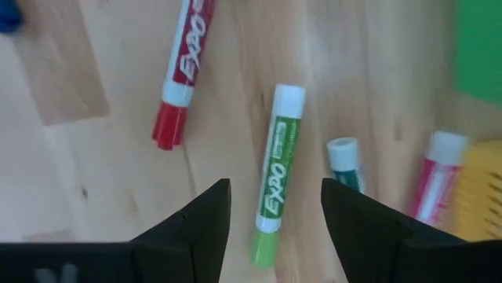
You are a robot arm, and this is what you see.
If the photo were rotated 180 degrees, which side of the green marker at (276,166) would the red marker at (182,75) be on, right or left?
Right
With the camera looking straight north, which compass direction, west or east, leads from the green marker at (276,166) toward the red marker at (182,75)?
West
